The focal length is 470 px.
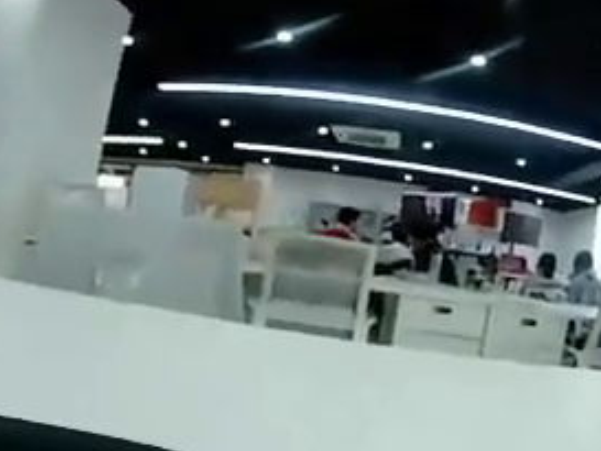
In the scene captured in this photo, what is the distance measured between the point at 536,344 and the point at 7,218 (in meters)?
2.87

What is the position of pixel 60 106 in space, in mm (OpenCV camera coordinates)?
(-1543, -799, 2676)

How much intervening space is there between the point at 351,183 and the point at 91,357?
497.6cm

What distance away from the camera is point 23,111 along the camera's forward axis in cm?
234.2

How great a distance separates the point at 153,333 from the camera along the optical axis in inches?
22.86

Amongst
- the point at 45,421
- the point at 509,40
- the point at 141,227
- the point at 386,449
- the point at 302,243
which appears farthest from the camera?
the point at 509,40

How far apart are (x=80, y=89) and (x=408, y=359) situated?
298.0 centimetres

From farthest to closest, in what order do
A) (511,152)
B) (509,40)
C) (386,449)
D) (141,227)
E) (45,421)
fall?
(511,152), (509,40), (141,227), (386,449), (45,421)

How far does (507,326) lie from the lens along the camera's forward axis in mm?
1904

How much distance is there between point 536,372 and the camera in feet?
1.97

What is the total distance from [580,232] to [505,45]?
2.69 metres

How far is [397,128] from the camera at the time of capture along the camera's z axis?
16.456ft

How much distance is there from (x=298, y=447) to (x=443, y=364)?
370mm

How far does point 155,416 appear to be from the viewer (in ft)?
1.03

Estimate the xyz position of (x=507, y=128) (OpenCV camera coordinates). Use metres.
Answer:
(2.262, -1.108, 4.727)

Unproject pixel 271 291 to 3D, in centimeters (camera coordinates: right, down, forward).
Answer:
(-12.5, 28.7, 201.5)

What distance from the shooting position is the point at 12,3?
2.25m

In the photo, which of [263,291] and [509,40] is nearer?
[263,291]

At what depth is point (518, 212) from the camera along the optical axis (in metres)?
4.86

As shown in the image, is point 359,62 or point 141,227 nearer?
point 141,227

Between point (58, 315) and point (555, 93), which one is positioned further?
point (555, 93)

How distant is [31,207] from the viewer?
254.2cm

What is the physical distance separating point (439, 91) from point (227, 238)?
4.37 metres
